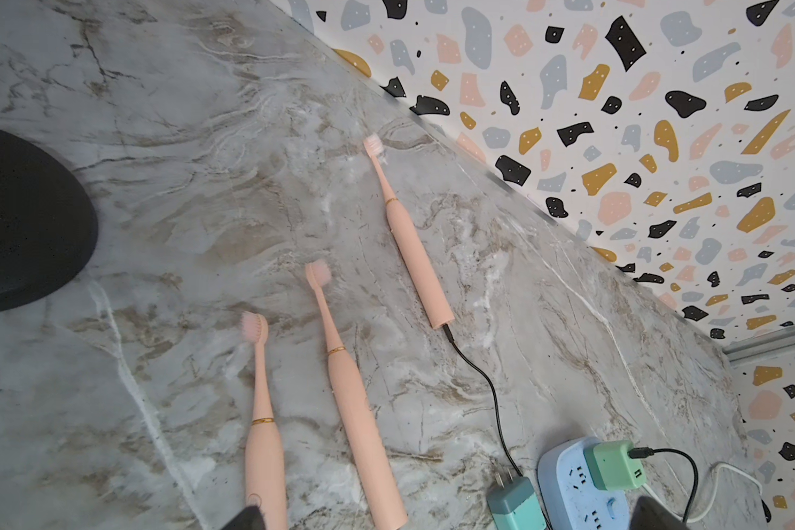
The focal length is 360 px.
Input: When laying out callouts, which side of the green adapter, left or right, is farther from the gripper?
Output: Right.
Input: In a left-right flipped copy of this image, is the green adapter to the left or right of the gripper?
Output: Left.
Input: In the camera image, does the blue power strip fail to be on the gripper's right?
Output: No.
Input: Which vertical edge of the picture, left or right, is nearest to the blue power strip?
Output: Right.
